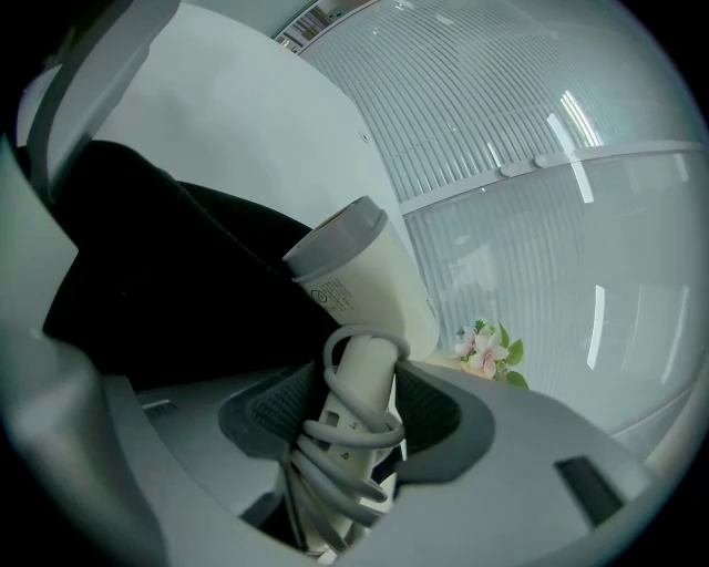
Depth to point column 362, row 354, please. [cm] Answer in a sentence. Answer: Measured from the camera, point column 362, row 354 is 8.4 centimeters away.
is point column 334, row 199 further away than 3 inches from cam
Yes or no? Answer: Yes.
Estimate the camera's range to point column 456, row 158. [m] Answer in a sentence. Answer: Measured from the camera, point column 456, row 158 is 0.328 meters away.
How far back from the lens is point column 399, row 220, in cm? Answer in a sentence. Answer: From where the picture was taken, point column 399, row 220 is about 36.1 centimeters away.
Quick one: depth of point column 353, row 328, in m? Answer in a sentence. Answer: Along the camera's viewing axis, point column 353, row 328 is 0.091 meters out.
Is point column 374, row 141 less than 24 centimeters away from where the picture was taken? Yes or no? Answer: No.
